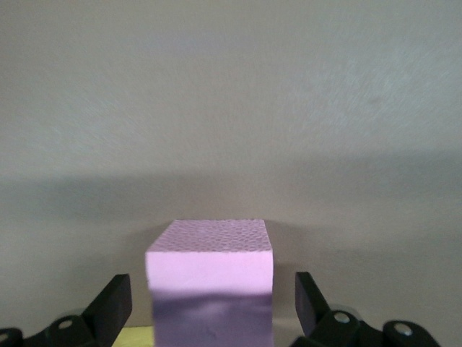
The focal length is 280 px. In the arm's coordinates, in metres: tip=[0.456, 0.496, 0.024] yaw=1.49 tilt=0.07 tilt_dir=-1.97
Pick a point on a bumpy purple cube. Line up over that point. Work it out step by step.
Bumpy purple cube: at (209, 282)
Going straight down, the gripper lands at: (214, 276)
Error right in the image ≈ 0.002 m
Error up in the image ≈ 0.014 m, after correcting for the viewing angle (in raw pixels, the point is below the landing spot)
Image right, in the arm's axes = (cos(yaw), sin(yaw)) = (cos(1.49), sin(1.49)) = (0.081, 0.997)
Image up, in the arm's axes = (-sin(yaw), cos(yaw)) = (-0.997, 0.081)
Move = error right · image right + error up · image up = 0.002 · (0.081, 0.997) + 0.014 · (-0.997, 0.081) = (-0.014, 0.003) m
New position = tip + move = (0.456, 0.496) + (-0.014, 0.003) = (0.442, 0.499) m
Distance to move = √((-0.014)² + 0.003²) = 0.014 m
Lined up before the move (within 0.02 m)? 0.014 < 0.02, so yes
